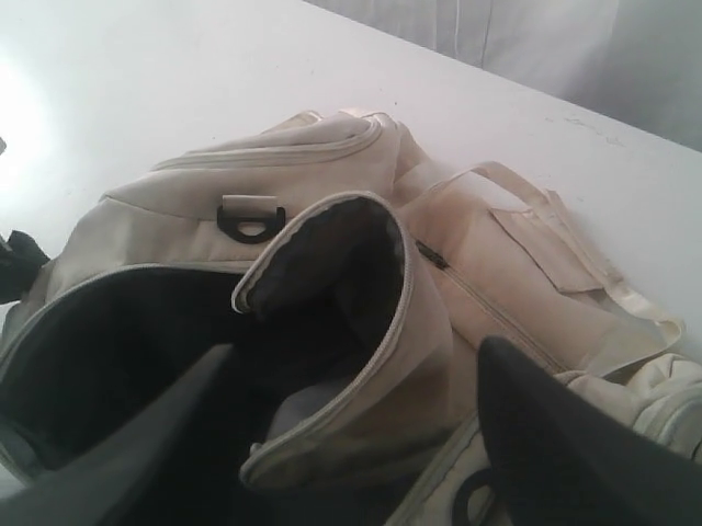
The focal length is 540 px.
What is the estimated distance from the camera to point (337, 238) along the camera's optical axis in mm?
324

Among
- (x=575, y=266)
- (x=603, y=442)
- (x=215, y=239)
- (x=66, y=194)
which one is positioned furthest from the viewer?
(x=66, y=194)

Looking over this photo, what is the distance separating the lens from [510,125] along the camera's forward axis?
2.067 ft

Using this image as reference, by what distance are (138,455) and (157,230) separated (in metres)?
0.308

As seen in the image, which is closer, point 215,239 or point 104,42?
point 215,239

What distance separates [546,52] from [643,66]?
114mm

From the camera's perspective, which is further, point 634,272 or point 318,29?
point 318,29

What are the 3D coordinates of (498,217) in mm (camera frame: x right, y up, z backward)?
(139, 23, -506)

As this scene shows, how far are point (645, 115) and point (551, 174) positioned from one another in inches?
7.20

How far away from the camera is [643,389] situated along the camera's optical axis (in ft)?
1.116

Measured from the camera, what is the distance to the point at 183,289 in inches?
14.91

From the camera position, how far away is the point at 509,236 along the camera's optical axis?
0.491 metres

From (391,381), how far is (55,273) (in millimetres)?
240

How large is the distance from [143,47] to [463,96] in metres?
0.472

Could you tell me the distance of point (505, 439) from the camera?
0.337 feet

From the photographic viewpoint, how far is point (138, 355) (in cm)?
41.3

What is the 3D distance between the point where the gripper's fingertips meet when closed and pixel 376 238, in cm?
21.3

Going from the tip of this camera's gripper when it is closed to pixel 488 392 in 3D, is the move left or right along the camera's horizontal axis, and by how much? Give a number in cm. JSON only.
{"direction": "right", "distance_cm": 2.7}

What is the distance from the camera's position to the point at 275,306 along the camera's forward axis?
1.189 feet

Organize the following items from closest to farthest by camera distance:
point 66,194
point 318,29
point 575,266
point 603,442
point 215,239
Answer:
1. point 603,442
2. point 215,239
3. point 575,266
4. point 66,194
5. point 318,29

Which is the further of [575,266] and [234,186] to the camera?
[575,266]

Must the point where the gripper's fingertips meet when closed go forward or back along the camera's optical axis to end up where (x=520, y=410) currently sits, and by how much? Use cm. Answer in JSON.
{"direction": "back", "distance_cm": 2.6}

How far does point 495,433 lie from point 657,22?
62.0cm

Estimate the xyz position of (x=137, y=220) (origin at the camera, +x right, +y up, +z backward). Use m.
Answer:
(-0.141, 0.014, -0.362)

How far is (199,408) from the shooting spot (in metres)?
0.092

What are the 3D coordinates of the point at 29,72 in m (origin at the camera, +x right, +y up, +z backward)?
(-0.454, 0.240, -0.774)

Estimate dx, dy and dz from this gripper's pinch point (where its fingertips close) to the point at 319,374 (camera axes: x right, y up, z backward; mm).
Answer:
(-25, -70, -307)
